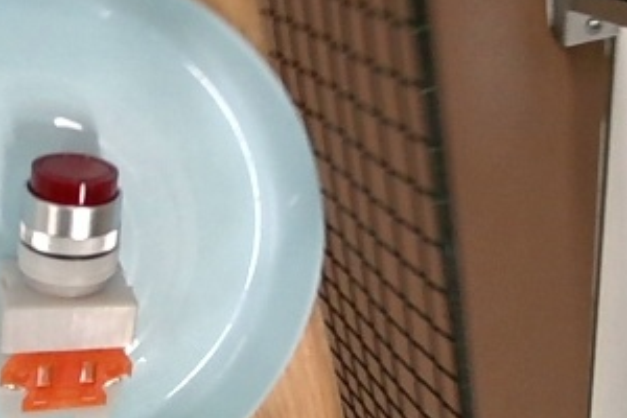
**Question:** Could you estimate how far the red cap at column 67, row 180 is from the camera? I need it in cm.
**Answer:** roughly 21.6 centimetres

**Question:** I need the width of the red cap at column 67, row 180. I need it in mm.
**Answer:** roughly 23 millimetres

